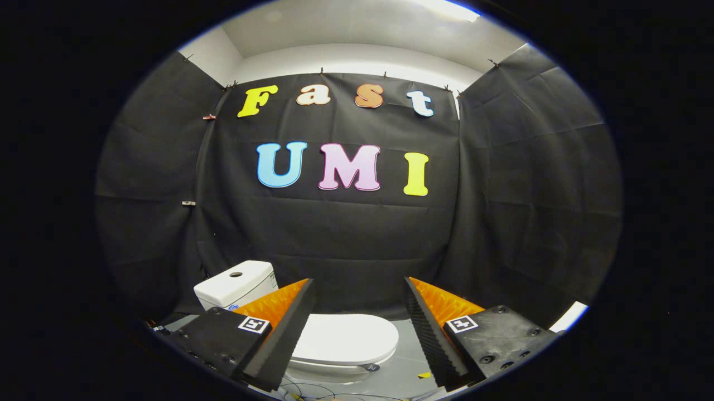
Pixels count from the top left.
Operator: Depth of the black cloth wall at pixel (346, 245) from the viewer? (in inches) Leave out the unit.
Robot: 40
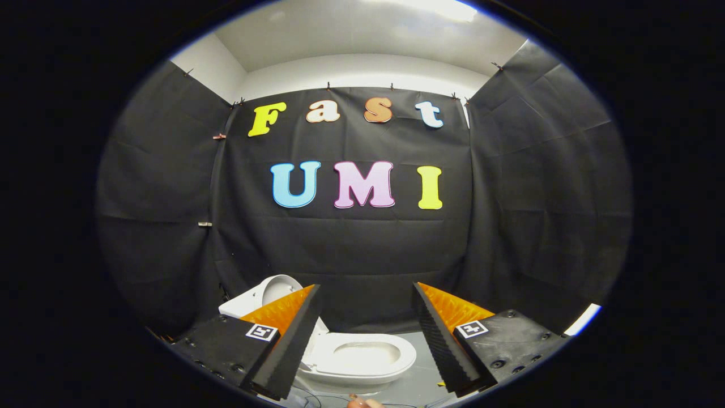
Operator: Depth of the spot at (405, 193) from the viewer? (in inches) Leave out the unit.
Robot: 44
